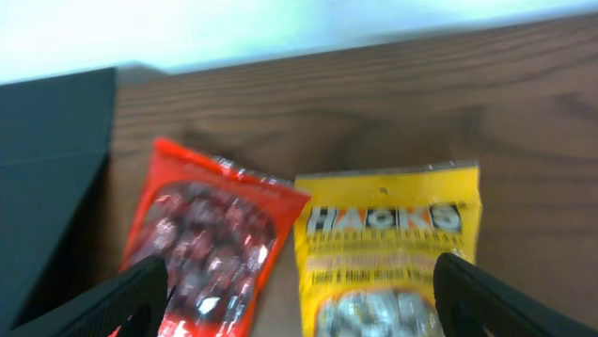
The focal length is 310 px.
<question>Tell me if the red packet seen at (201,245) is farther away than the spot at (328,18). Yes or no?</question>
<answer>No</answer>
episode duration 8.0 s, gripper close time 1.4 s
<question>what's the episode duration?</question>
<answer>The episode duration is 8.0 s.</answer>
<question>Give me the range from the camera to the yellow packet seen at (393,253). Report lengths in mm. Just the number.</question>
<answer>166</answer>
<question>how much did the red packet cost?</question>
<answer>Can't tell from the photo.</answer>
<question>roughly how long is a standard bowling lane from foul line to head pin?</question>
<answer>It's about 18.3 m, or 60 feet.</answer>
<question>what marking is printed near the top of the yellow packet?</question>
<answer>It has the word HACKS in pale capital letters.</answer>
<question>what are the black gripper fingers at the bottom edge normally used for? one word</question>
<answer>Grasping</answer>
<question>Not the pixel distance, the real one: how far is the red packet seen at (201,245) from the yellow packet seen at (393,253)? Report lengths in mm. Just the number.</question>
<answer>108</answer>
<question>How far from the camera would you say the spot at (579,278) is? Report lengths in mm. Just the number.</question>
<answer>183</answer>
